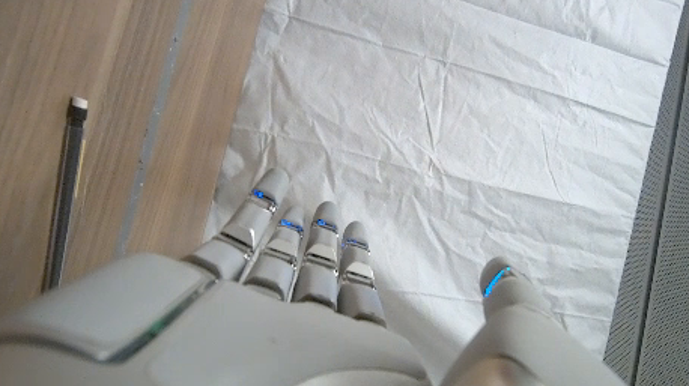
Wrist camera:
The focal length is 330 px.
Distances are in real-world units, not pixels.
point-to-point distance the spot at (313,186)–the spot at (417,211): 0.189 m
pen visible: yes
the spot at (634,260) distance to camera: 1.313 m
